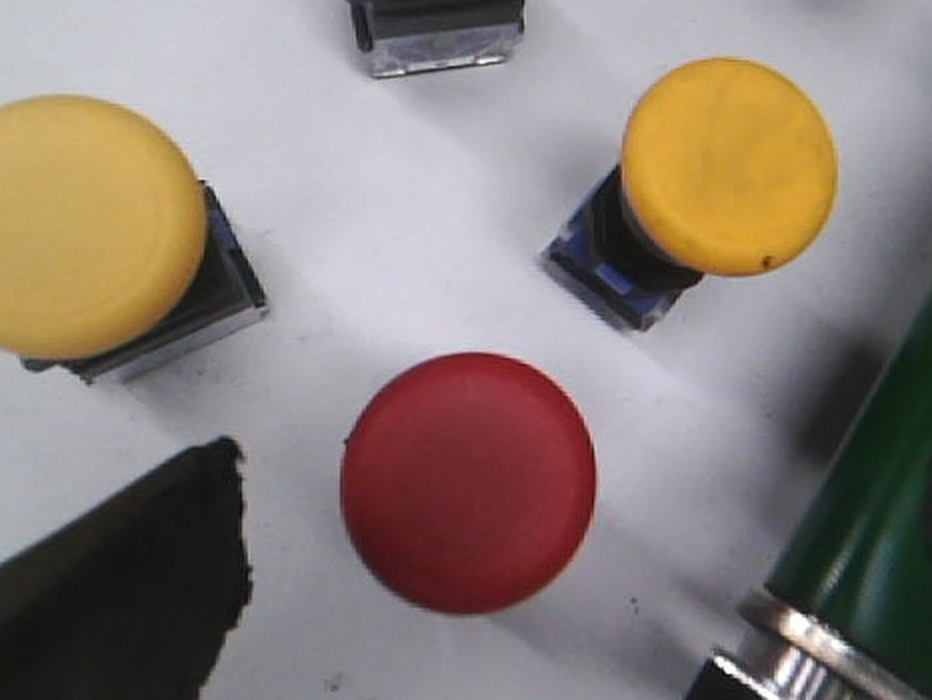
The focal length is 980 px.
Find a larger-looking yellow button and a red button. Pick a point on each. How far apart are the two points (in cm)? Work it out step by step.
Larger-looking yellow button: at (77, 223), depth: about 14.1 cm
Red button: at (469, 481), depth: about 14.7 cm
Offset in the image plane: about 6.7 cm
Depth offset = 14.7 - 14.1 = 0.6 cm
Total distance = sqrt(offset in the image plane^2 + depth offset^2) = sqrt(6.7^2 + 0.6^2) = 6.7 cm
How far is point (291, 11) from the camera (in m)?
0.229
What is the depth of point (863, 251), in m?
0.250
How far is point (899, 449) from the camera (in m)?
0.171
